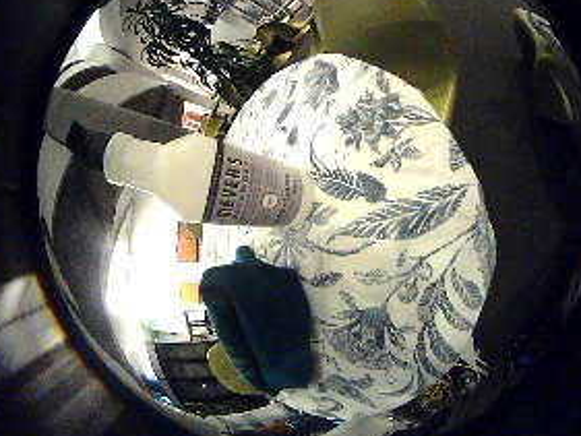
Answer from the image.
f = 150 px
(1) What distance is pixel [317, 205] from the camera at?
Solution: The scene depth at pixel [317, 205] is 18.0 centimeters.
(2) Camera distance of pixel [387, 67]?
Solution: The estimated depth of pixel [387, 67] from the camera is 29.3 centimeters.
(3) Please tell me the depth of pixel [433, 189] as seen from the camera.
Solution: The distance between the lens and pixel [433, 189] is 8.6 centimeters.
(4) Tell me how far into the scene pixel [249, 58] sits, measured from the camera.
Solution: In camera coordinates, pixel [249, 58] has a depth of 100.8 centimeters.
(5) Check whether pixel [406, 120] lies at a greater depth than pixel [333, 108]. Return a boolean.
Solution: False
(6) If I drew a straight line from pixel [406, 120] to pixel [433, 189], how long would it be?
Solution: The estimated distance from pixel [433, 189] to pixel [406, 120] is 6.8 centimeters.
